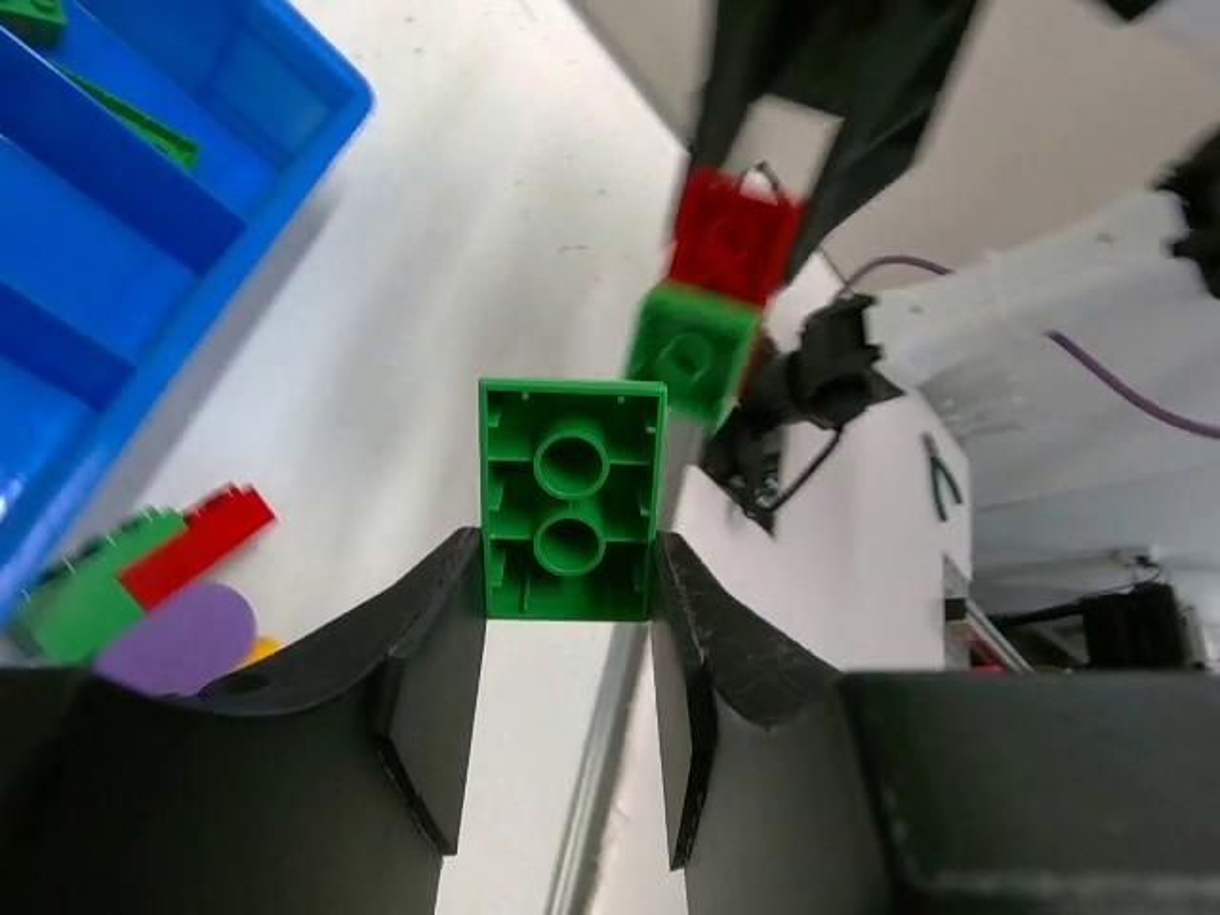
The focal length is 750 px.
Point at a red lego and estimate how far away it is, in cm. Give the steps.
Position in the image: (235, 513)
Edge pixels: (127, 592), (258, 496)
Span in the image = sqrt((258 - 127)**2 + (592 - 496)**2) = 162 px
Physical span ~ 6.2 cm
Distance from the camera = focal length * physical span / span in the image = 750 * 6.2 / 162 = 28.7 cm
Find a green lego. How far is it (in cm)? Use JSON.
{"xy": [569, 448], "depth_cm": 13.6}
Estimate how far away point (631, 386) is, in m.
0.13
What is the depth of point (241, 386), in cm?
36.0
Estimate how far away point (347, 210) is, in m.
0.43
